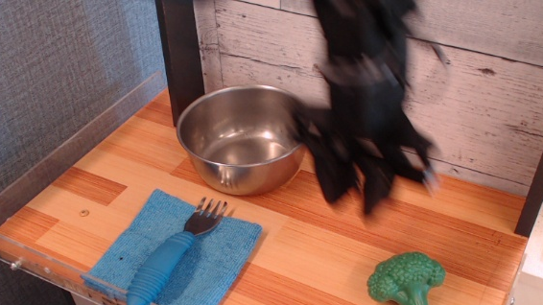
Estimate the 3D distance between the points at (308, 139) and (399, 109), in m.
0.063
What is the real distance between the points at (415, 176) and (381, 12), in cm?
9.6
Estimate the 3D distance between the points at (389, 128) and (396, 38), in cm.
6.1
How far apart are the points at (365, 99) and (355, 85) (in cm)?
1.3
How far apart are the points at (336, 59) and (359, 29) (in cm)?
2.4
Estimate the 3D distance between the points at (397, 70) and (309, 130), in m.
0.078
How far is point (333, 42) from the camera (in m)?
0.311
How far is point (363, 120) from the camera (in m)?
0.334
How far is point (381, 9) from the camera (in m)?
0.297
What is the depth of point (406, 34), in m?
0.316
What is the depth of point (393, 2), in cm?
28.8
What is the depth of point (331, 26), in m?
0.305
